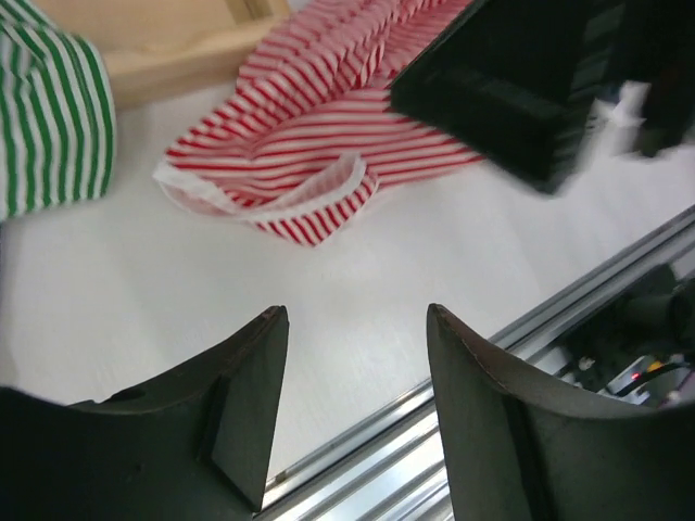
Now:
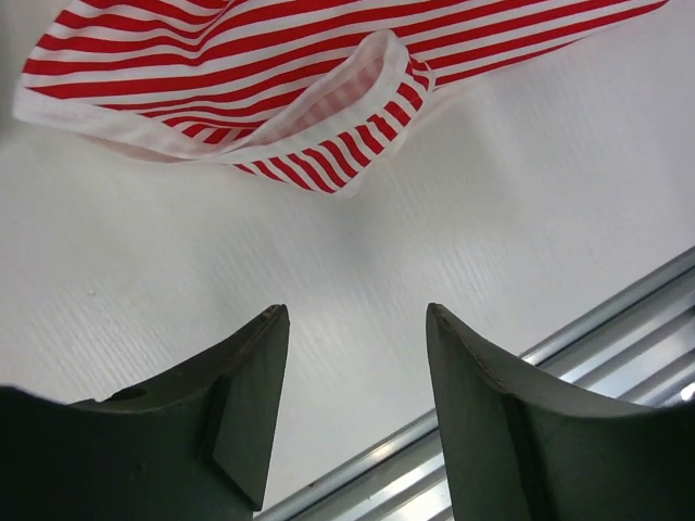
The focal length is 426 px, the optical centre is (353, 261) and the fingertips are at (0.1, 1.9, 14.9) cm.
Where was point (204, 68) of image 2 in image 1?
[254, 163]
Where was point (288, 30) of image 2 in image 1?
[302, 147]
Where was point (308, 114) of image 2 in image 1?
[306, 194]
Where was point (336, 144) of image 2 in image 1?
[320, 213]
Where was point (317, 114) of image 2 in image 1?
[311, 194]
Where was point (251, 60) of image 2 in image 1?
[280, 161]
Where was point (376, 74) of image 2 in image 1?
[347, 175]
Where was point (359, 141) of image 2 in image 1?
[336, 211]
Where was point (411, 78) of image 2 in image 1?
[366, 178]
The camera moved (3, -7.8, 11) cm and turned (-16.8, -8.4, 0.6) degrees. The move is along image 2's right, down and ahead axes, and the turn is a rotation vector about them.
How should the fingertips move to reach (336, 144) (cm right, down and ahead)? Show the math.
In image 1: (320, 213)
Lens distortion: small
With the camera's turn undone = (320, 213) rotated by (16.8, 8.4, -0.6) degrees = (382, 78)
Disparity in y = 78 - 144 = -66 px
Pixels from centre = 78 - 261 = -183 px
Depth = (focal length * move down - pixels from centre * move ahead) / disparity = (426 * (-7.8) - (-183) * 11) / (-66) = (-3322.8 - (-2013)) / (-66) = -1309.8 / (-66) = 19.8 cm
Right of the camera = (x - centre x) * depth / focal length = (336 - 353) * 19.8 / 426 = -0.8 cm
Down from the camera = (y - centre y) * depth / focal length = (144 - 261) * 19.8 / 426 = -5.4 cm
Offset = (right, down, depth) - fingertips = (-0.8, -5.4, 19.8) - (0.1, 1.9, 14.9) = (-0.9, -7.3, 4.9) cm
Between the fingers? no
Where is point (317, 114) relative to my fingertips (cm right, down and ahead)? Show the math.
In image 1: (311, 194)
Lens distortion: small
With the camera's turn undone = (311, 194) rotated by (16.8, 8.4, -0.6) degrees = (372, 56)
Disparity in y = 56 - 114 = -58 px
Pixels from centre = 56 - 261 = -205 px
Depth = (focal length * move down - pixels from centre * move ahead) / disparity = (426 * (-7.8) - (-205) * 11) / (-58) = (-3322.8 - (-2255)) / (-58) = -1067.8 / (-58) = 18.4 cm
Right of the camera = (x - centre x) * depth / focal length = (317 - 353) * 18.4 / 426 = -1.6 cm
Down from the camera = (y - centre y) * depth / focal length = (114 - 261) * 18.4 / 426 = -6.3 cm
Offset = (right, down, depth) - fingertips = (-1.6, -6.3, 18.4) - (0.1, 1.9, 14.9) = (-1.7, -8.2, 3.5) cm
Between the fingers? no
